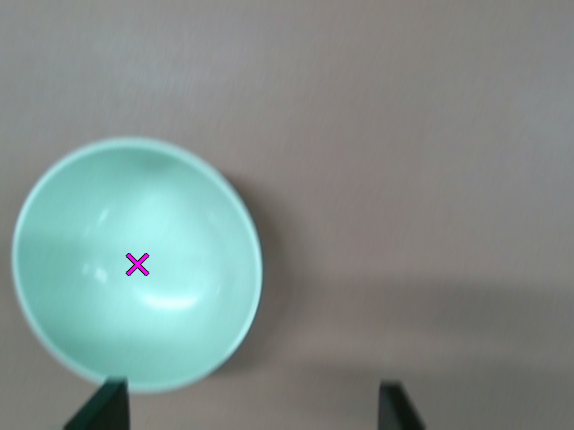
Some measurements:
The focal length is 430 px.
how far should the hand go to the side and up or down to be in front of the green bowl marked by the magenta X 3.3 inches left, 1.1 inches up.
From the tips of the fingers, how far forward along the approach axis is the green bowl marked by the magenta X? Approximately 4.6 inches.
